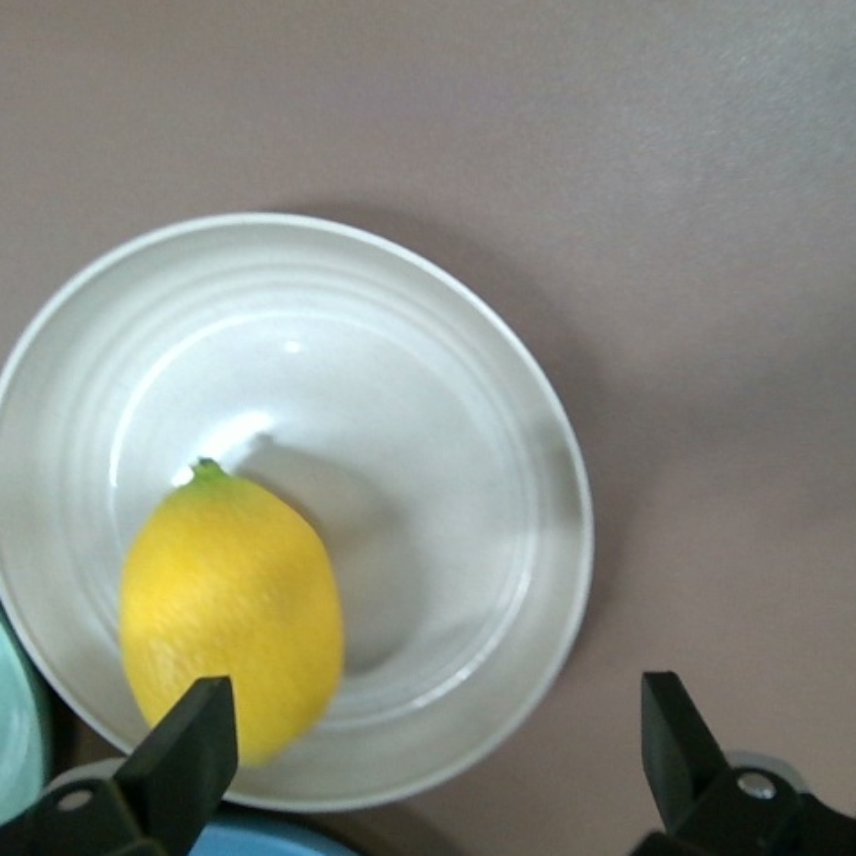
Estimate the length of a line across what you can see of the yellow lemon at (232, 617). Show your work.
Real size ≈ 7.0 cm
Edges: (124, 568), (342, 667)
Apparent size = √((342 − 124)² + (667 − 568)²) = 239 px
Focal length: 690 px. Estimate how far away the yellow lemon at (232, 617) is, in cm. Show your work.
Distance from the camera = focal length × real size / apparent size = 690 × 7.0 / 239 = 20.2 cm
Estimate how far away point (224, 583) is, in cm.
18.8
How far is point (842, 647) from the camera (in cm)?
23.7
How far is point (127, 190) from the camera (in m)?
0.22
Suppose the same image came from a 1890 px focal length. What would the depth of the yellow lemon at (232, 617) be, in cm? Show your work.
Distance from the camera = focal length × real size / apparent size = 1890 × 7.0 / 239 = 55.4 cm
